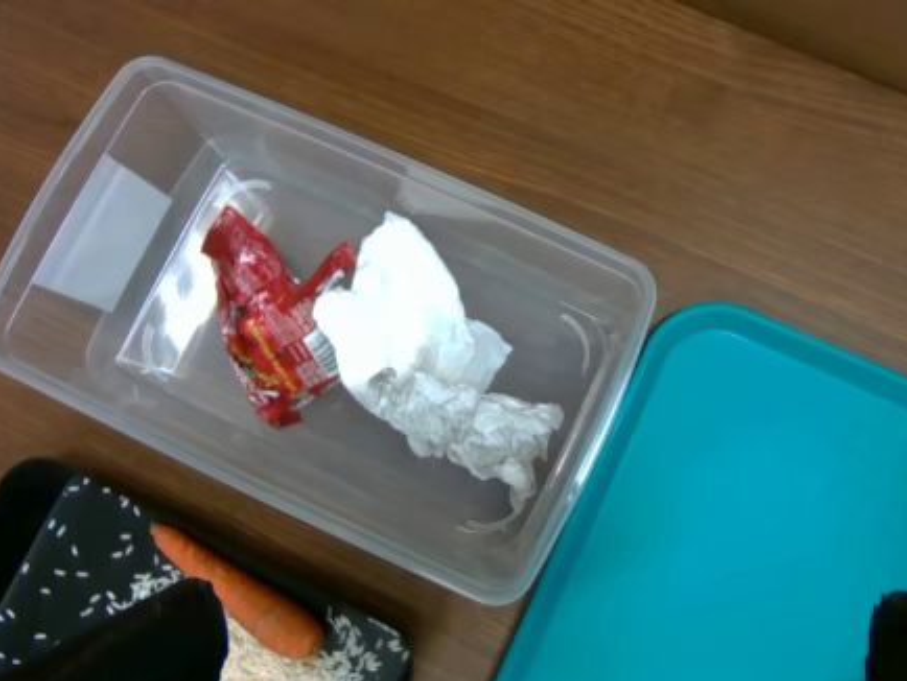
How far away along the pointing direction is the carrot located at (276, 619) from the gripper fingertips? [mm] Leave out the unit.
224
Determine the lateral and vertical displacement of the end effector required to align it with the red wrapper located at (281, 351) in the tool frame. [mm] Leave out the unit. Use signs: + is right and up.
[-163, -93]
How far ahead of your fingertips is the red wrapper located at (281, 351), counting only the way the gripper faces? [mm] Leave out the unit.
303
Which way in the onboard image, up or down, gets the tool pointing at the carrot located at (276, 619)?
down
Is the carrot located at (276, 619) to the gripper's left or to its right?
left
